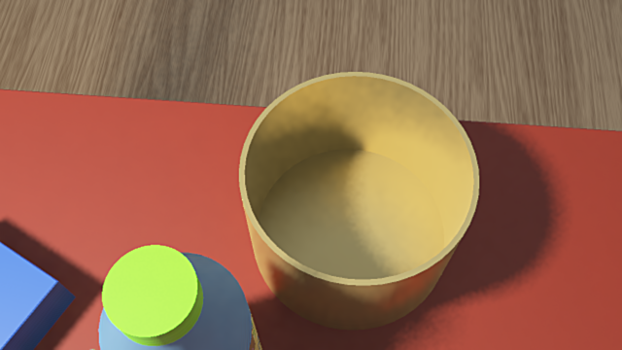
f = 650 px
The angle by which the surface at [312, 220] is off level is 0 deg.
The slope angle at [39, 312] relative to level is 89 deg.
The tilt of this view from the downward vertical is 27 deg.
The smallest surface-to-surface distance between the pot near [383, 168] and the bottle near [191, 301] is 2 centimetres.
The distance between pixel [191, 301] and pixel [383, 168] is 19 centimetres.
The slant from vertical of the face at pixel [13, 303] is 90 deg.
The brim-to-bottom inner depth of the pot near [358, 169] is 7 centimetres.
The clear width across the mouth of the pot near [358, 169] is 10 centimetres.
